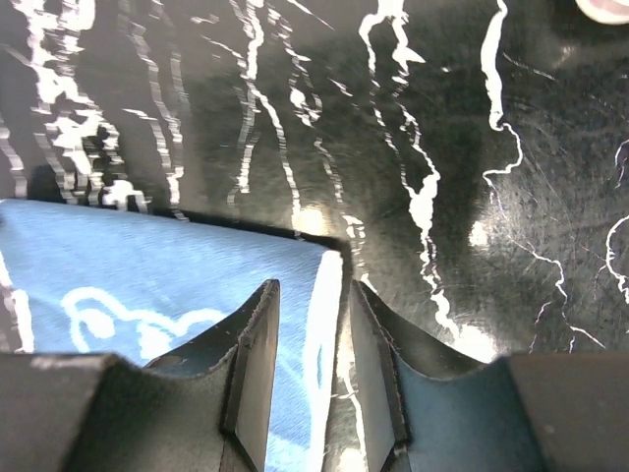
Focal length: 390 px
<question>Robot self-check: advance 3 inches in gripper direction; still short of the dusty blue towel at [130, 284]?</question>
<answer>No</answer>
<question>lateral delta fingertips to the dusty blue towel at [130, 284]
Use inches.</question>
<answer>4.8 inches left or so.</answer>
